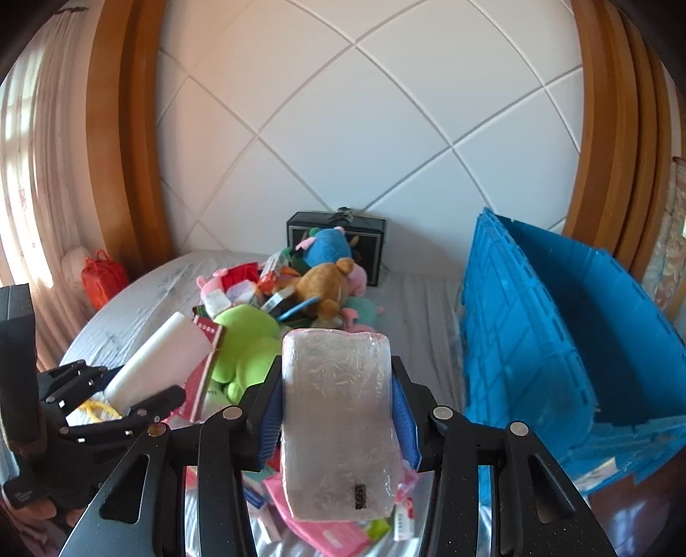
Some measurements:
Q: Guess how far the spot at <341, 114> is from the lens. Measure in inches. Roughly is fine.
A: Approximately 27 inches.
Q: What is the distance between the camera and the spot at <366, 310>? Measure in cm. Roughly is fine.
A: Its depth is about 62 centimetres.
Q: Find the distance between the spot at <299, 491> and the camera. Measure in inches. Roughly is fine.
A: About 3 inches from the camera.
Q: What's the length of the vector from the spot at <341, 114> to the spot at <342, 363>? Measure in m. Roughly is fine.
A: Just about 0.81 metres.
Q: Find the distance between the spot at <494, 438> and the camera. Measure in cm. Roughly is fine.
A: Roughly 6 centimetres.
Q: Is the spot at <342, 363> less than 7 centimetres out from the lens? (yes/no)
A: No
